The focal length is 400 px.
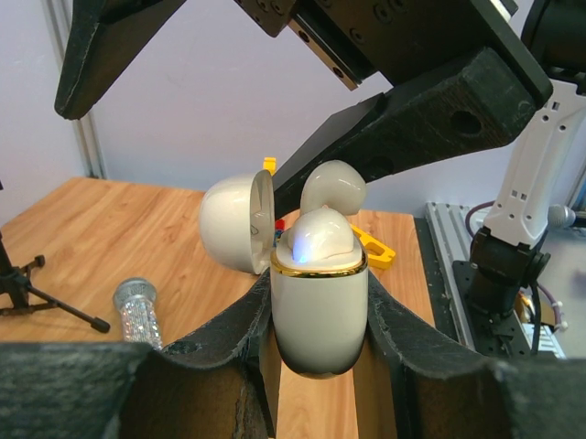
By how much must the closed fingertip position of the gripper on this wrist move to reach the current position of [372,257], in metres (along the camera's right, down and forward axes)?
(0.118, 0.043, 0.483)

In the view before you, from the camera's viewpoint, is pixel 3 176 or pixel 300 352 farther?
pixel 3 176

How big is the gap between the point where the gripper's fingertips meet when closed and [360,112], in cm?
6.0

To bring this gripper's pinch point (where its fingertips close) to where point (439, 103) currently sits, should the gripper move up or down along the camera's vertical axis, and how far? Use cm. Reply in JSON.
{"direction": "up", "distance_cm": 4.7}

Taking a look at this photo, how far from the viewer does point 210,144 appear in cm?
83.9

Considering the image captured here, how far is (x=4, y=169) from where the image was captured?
689 mm

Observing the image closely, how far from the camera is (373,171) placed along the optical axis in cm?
12.4

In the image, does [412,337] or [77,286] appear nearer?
[412,337]

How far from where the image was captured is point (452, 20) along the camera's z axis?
89 mm

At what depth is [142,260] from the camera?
0.631 metres

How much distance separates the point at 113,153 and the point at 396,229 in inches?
24.44

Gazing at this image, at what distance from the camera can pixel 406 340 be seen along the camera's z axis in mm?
78

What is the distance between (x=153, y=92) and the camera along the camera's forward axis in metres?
0.804

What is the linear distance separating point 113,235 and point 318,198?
0.648 metres

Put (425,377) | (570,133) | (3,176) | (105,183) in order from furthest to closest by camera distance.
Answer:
(105,183)
(3,176)
(570,133)
(425,377)

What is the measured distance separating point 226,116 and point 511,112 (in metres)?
0.759

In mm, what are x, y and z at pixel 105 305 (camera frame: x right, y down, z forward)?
(-250, 115, 549)

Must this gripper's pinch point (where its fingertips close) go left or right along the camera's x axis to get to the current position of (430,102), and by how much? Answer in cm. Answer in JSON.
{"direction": "right", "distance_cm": 2.4}

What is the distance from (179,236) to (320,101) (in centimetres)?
35.9

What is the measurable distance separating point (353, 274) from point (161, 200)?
75.4cm

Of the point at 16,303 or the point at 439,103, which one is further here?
the point at 16,303

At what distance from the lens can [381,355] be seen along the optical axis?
0.241 feet

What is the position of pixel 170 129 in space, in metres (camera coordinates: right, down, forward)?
(-0.250, -0.186, 0.838)

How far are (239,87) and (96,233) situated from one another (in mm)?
367

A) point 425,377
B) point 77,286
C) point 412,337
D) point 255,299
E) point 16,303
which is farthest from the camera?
point 77,286

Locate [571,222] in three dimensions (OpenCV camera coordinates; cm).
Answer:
(54.0, 0.6, 72.2)

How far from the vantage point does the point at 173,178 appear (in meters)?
0.895
